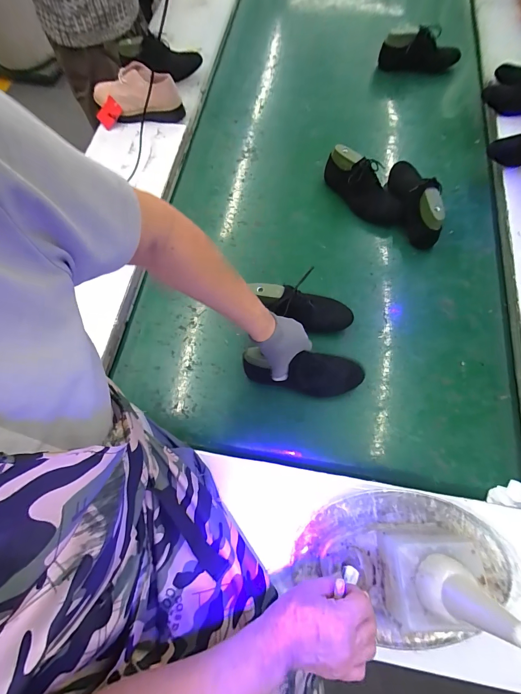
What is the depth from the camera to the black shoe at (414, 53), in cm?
101.8
